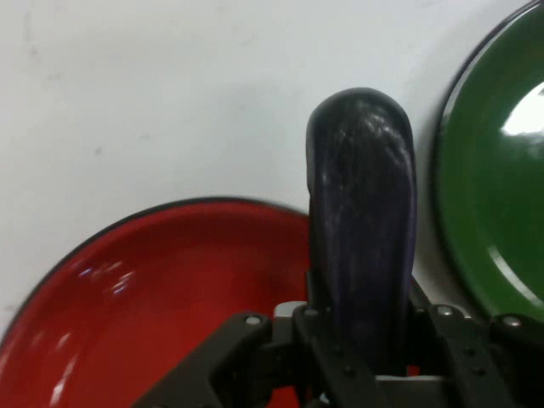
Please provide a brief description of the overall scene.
A dark purple, elongated object resembling an eggplant is positioned at a black gripper above a white surface. A red dish with a dark rim lies at the lower left, and a green dish with a dark rim is partly visible at the right.

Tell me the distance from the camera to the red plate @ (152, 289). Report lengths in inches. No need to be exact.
In this image, the depth of the red plate @ (152, 289) is roughly 11 inches.

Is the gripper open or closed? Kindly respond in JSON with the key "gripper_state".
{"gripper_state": "closed"}

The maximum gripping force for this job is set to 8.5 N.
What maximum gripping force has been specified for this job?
The maximum gripping force specified for this job is 8.5 N.

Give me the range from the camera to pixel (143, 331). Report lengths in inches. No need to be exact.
The distance between the lens and pixel (143, 331) is 12 inches.

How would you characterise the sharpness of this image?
Somewhat soft and slightly blurry.

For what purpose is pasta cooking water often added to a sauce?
The starch in the water helps to thicken the sauce and bind it to the pasta.

